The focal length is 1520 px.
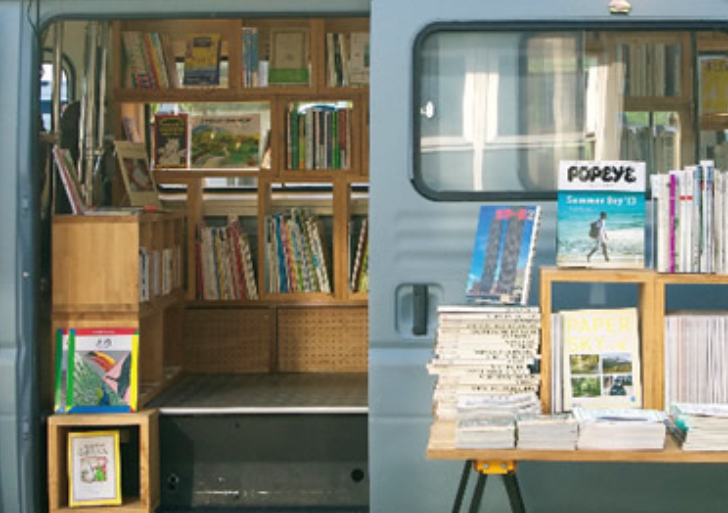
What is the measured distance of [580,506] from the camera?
5299mm

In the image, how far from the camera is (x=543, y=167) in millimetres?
5452

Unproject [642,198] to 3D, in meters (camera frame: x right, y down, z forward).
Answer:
(0.89, -0.19, 4.89)

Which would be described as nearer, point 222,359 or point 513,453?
point 513,453

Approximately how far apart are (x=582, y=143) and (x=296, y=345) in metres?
2.48

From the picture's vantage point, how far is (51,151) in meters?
6.03

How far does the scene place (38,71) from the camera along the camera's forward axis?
5569 millimetres

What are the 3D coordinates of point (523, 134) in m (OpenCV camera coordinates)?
(0.57, -0.44, 5.46)

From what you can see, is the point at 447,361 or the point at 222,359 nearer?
the point at 447,361

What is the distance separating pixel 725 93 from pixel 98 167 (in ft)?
9.20

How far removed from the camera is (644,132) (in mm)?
5438

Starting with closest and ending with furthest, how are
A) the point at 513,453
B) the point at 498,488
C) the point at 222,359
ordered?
the point at 513,453
the point at 498,488
the point at 222,359

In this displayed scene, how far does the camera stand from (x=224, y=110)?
7.69 metres

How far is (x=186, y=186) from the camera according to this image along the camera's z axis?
779 cm

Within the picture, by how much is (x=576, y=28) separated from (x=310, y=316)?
257 centimetres

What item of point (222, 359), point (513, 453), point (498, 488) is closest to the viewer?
point (513, 453)

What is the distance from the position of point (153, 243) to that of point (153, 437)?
3.75ft

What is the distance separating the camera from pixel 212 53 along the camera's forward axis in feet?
24.2

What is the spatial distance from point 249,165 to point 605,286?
280 centimetres

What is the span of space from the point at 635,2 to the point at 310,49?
227 cm

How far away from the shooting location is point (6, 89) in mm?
5528

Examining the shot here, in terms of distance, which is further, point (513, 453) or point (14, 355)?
point (14, 355)

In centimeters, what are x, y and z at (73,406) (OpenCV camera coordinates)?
(-110, 57, 572)
